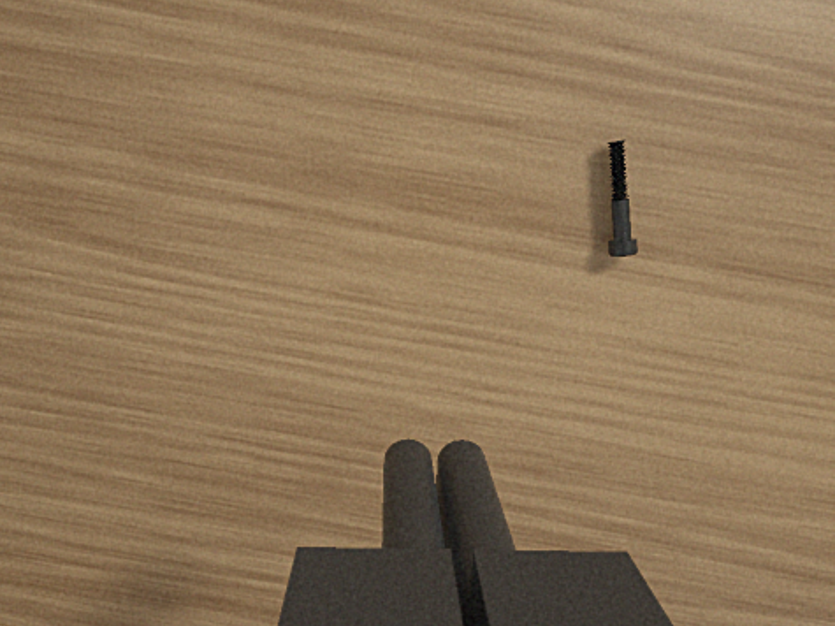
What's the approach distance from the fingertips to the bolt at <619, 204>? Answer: 8.6 cm
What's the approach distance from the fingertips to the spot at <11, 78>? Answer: 10.3 cm
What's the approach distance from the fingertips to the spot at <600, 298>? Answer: 9.2 cm
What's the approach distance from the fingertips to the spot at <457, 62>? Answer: 9.7 cm
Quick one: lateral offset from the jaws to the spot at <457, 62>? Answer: Right: 1.3 cm
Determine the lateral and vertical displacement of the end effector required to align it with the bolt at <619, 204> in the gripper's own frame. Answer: Right: 6.7 cm, up: 5.2 cm
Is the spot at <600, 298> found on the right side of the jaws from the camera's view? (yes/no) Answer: Yes
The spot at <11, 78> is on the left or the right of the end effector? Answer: Left
